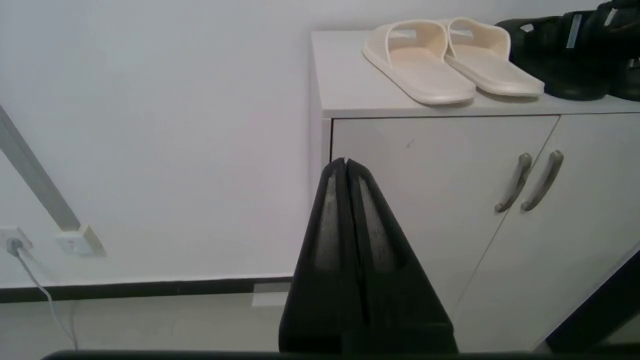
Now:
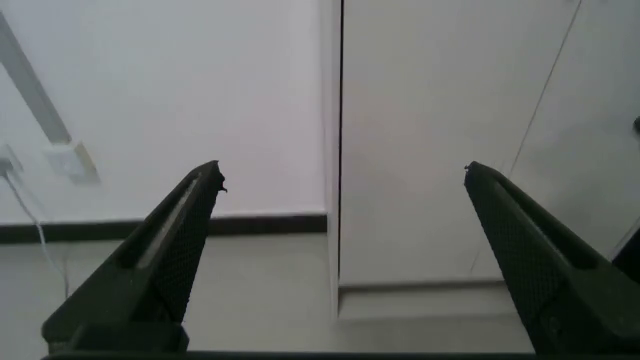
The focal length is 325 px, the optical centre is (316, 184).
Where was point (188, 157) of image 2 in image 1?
[188, 239]
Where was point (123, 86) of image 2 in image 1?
[131, 189]
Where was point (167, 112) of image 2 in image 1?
[171, 208]
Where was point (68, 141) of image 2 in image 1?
[78, 227]
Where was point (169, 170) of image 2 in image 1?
[170, 248]
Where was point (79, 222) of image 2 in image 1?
[84, 284]
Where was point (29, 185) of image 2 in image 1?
[38, 258]
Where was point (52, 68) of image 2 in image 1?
[65, 176]
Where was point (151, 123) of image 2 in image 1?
[155, 215]
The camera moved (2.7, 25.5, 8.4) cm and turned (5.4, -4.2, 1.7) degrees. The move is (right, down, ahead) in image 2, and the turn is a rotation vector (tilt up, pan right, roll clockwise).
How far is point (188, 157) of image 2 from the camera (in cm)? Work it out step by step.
Same point in image 1: (188, 239)
Lens distortion: small
Corrected for the turn = (188, 239) rotated by (-5.4, 4.2, -1.7) degrees = (215, 273)
Shift in y = 273 - 157 = 116 px
Pixels from centre = 273 - 184 = 89 px
Depth = (focal length * move down - pixels from centre * move ahead) / shift = (325 * 25.5 - 89 * 8.4) / 116 = (8287.5 - 747.6) / 116 = 7539.9 / 116 = 65.0 cm
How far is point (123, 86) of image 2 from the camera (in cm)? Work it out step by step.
Same point in image 1: (131, 189)
Lens distortion: small
Corrected for the turn = (131, 189) rotated by (-5.4, 4.2, -1.7) degrees = (161, 224)
Shift in y = 224 - 86 = 138 px
Pixels from centre = 224 - 184 = 40 px
Depth = (focal length * move down - pixels from centre * move ahead) / shift = (325 * 25.5 - 40 * 8.4) / 138 = (8287.5 - 336) / 138 = 7951.5 / 138 = 57.6 cm
